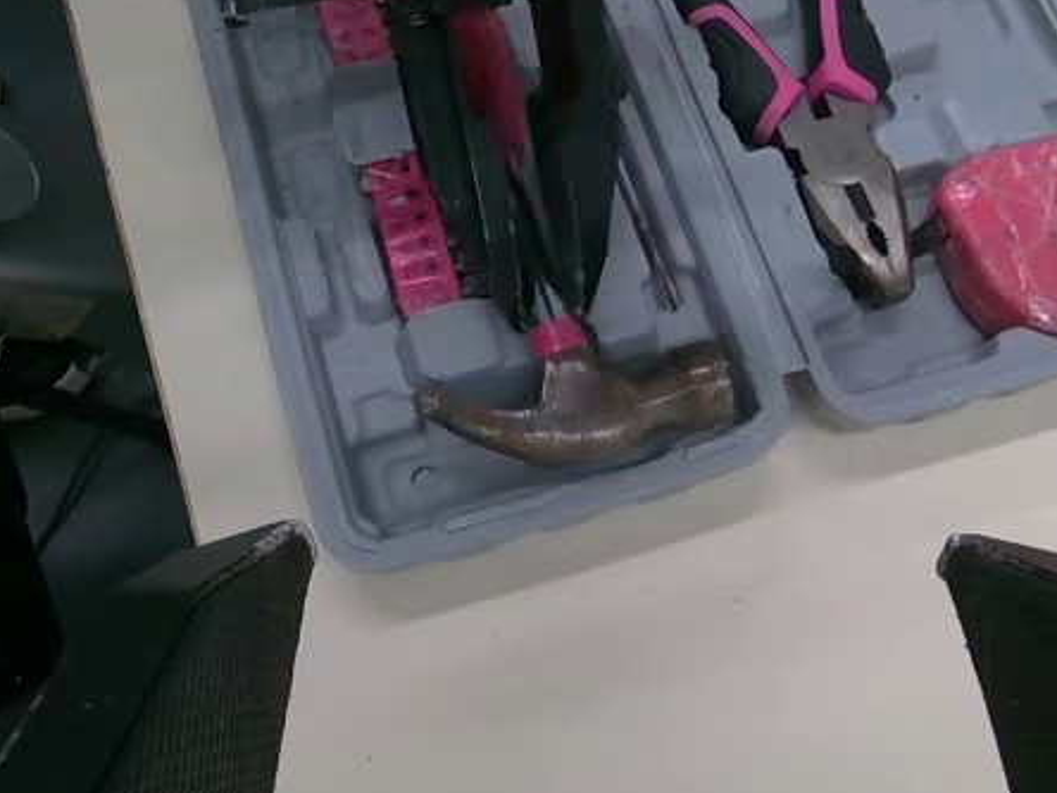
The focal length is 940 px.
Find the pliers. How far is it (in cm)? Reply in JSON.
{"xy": [817, 117], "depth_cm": 26.0}
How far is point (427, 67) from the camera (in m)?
0.206
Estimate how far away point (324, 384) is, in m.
0.235
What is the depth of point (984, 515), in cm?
23.7
